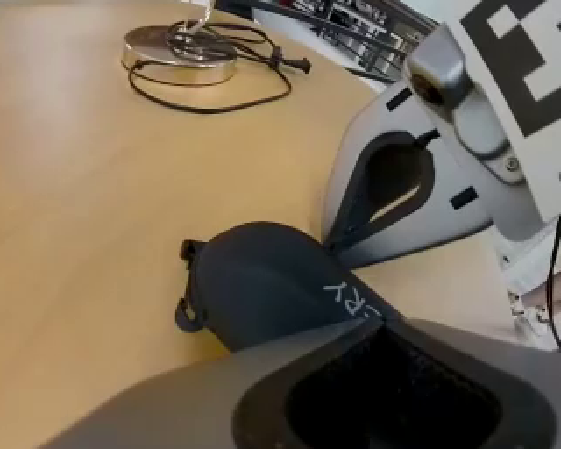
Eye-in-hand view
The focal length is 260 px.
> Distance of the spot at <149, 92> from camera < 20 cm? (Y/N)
N
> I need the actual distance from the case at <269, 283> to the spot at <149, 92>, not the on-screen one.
About 26.0 cm
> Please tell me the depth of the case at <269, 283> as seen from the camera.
About 12.8 cm
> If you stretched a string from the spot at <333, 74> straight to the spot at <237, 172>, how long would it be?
About 39.8 cm
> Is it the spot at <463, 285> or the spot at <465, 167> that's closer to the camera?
The spot at <465, 167>
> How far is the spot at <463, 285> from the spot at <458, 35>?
About 23.2 cm
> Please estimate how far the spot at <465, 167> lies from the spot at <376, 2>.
About 128.2 cm
